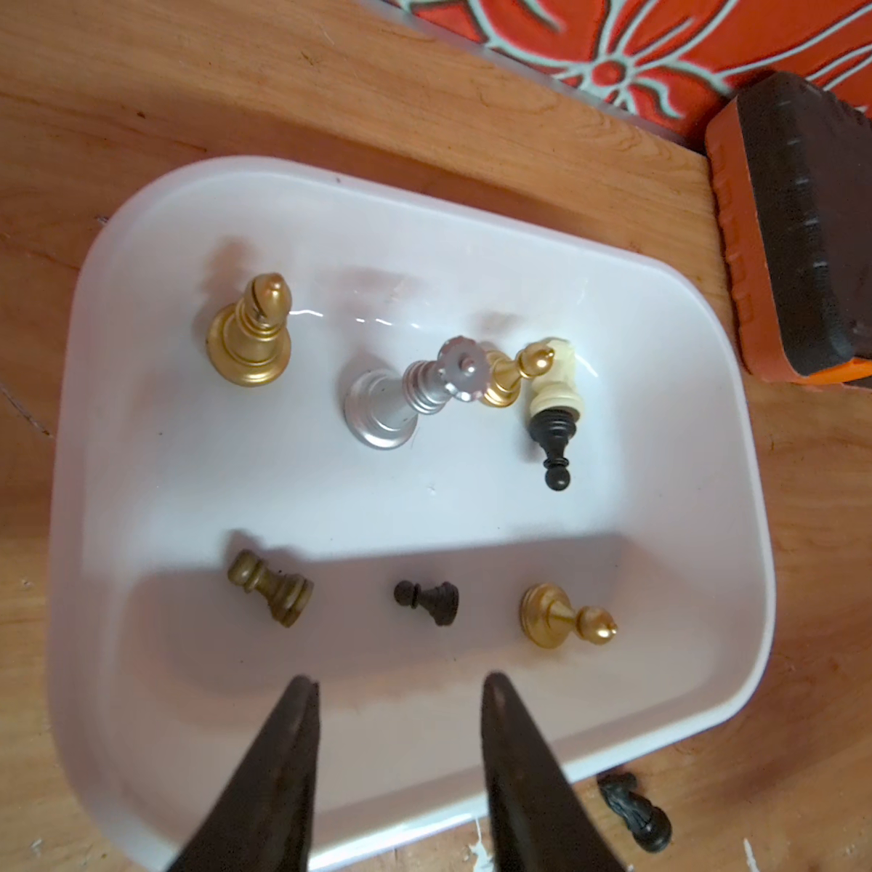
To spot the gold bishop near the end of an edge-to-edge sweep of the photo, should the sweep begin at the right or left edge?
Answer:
Right.
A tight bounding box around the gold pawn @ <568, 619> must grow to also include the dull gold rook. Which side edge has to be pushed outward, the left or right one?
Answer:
Left.
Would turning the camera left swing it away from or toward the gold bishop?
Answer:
Toward.
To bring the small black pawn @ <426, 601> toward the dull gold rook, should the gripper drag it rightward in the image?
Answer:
No.
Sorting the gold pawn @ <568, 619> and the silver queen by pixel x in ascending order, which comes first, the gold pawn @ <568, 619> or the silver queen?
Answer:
The silver queen.
